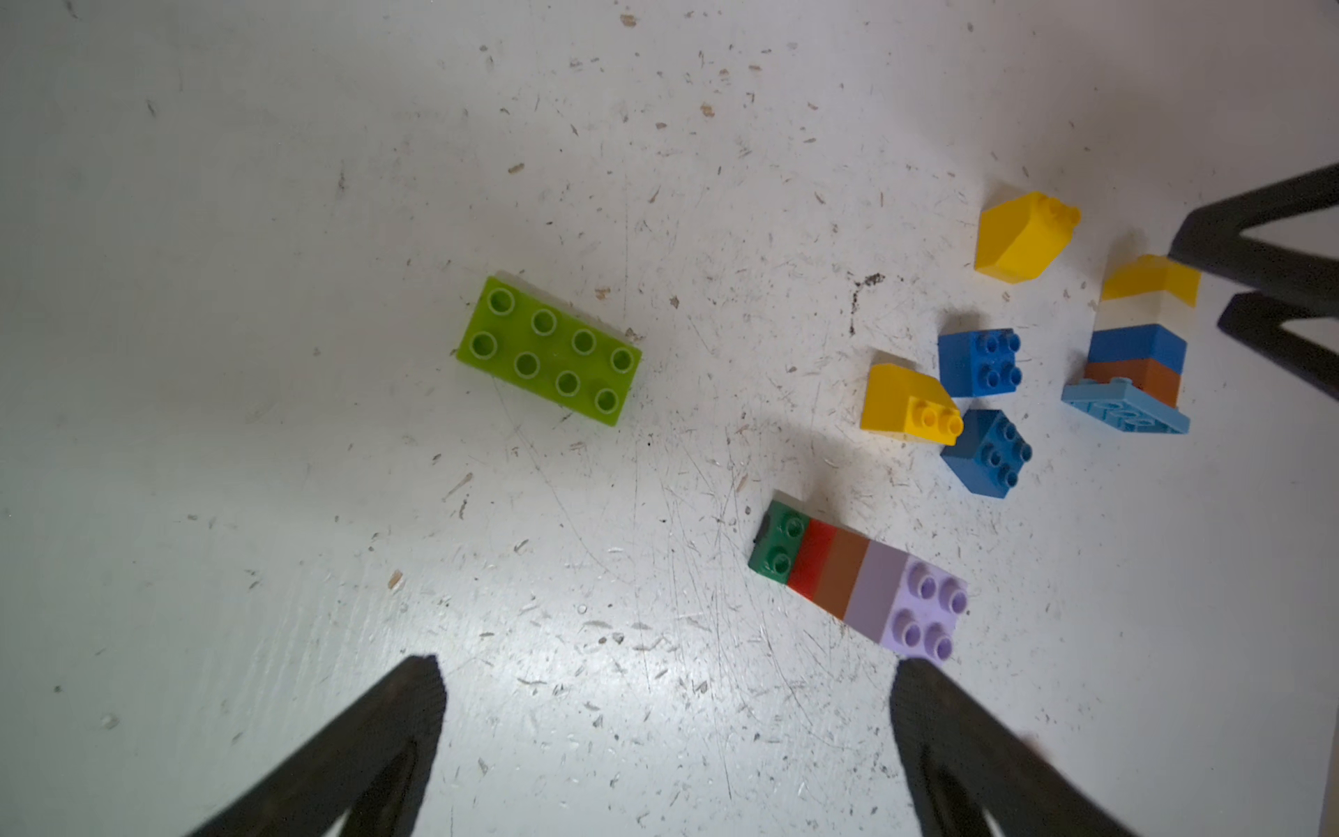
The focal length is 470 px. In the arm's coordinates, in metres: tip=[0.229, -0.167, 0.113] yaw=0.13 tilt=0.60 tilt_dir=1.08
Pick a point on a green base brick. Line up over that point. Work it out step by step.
Green base brick: at (527, 344)
Going straight down, the gripper lands at: (575, 554)
Gap right in the picture ≈ -0.020 m
Gap up in the picture ≈ 0.078 m
Picture right, in the arm's axes = (cos(yaw), sin(yaw)) = (cos(0.13), sin(0.13)) = (0.992, 0.130)
Picture up, in the arm's axes = (-sin(yaw), cos(yaw)) = (-0.130, 0.992)
Move = gap right × picture right + gap up × picture up = -0.020 × (0.992, 0.130) + 0.078 × (-0.130, 0.992) = (-0.030, 0.075) m
Goal = tip + move = (0.229, -0.167) + (-0.030, 0.075) = (0.199, -0.092) m
Distance to move = √((-0.030)² + 0.075²) = 0.081 m
Lined up to begin with (within 0.02 m)? 0.081 ≥ 0.02, so no
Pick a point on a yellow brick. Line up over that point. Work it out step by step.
Yellow brick: at (1025, 234)
Going straight down, the gripper lands at: (575, 554)
Gap right in the picture ≈ 0.223 m
Gap up in the picture ≈ 0.139 m
Picture right, in the arm's axes = (cos(yaw), sin(yaw)) = (cos(0.13), sin(0.13)) = (0.992, 0.130)
Picture up, in the arm's axes = (-sin(yaw), cos(yaw)) = (-0.130, 0.992)
Move = gap right × picture right + gap up × picture up = 0.223 × (0.992, 0.130) + 0.139 × (-0.130, 0.992) = (0.203, 0.167) m
Goal = tip + move = (0.229, -0.167) + (0.203, 0.167) = (0.432, 0.000) m
Distance to move = √(0.203² + 0.167²) = 0.263 m
Lined up to begin with (within 0.02 m)? 0.263 ≥ 0.02, so no
